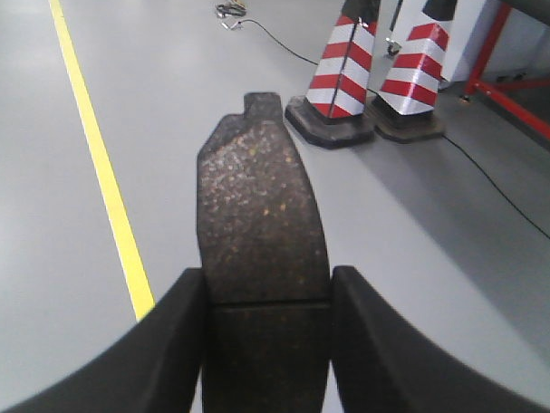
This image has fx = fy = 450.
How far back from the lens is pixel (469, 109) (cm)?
about 245.1 cm
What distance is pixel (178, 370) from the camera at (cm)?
about 9.3 cm
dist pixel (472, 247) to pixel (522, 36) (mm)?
about 1424 mm
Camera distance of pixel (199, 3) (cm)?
about 295.9 cm
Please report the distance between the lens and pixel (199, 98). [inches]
about 82.0 in
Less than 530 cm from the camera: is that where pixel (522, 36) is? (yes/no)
yes
